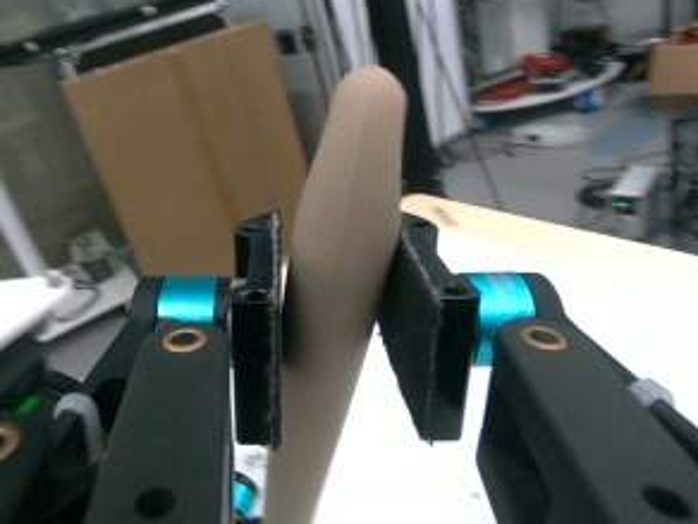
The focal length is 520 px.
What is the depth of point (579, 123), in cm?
244.1
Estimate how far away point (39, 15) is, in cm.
216.9
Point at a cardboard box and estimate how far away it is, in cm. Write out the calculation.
Location: (182, 111)
Opposite edges: (106, 190), (296, 130)
Size in pixels = √((296 - 106)² + (190 - 130)²) = 199 px
Actual size ≈ 73.0 cm
Depth = focal length · actual size / size in pixels = 520 · 73.0 / 199 = 190.8 cm
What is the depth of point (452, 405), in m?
0.08
